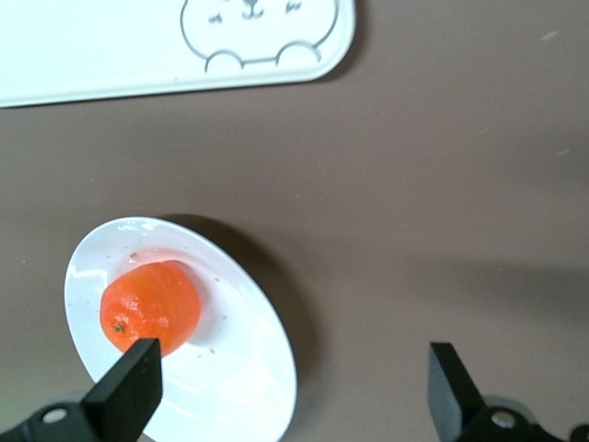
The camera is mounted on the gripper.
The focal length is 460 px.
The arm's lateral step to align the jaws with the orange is 11.9cm to the left.
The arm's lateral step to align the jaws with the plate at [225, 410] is 7.7cm to the left.
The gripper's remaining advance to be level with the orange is 17.0cm.
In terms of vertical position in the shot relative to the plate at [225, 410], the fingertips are further up.
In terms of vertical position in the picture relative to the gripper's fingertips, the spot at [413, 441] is further down.
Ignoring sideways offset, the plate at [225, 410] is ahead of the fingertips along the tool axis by 21.2cm.
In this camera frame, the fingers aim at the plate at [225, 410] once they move down.
